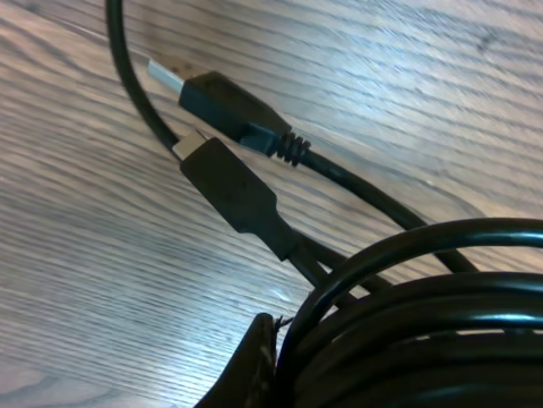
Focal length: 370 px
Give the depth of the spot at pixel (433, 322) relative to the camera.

2.7 inches.

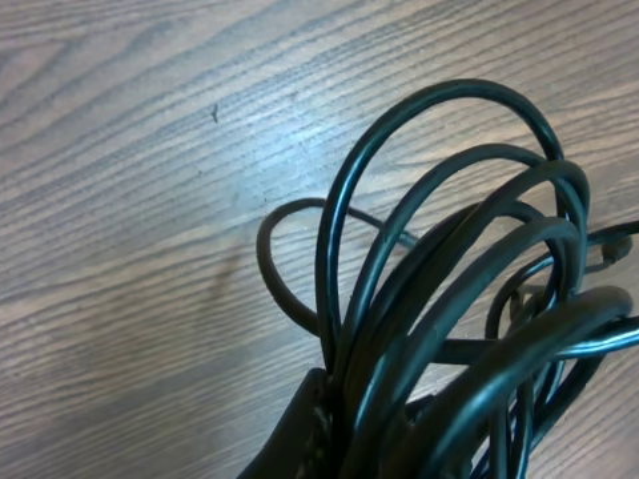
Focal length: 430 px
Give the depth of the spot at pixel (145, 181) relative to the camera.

9.9 inches.

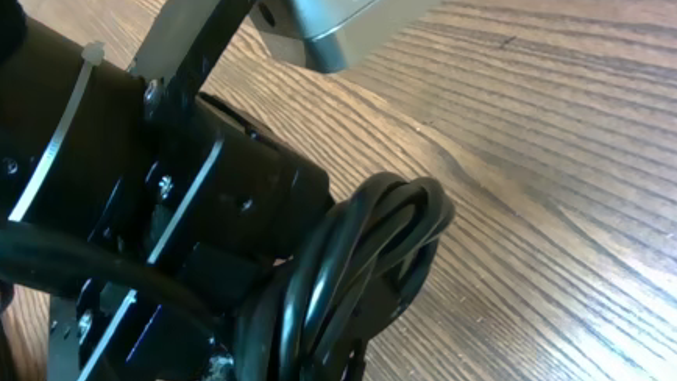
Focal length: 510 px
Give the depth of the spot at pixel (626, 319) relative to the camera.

9.0 inches.

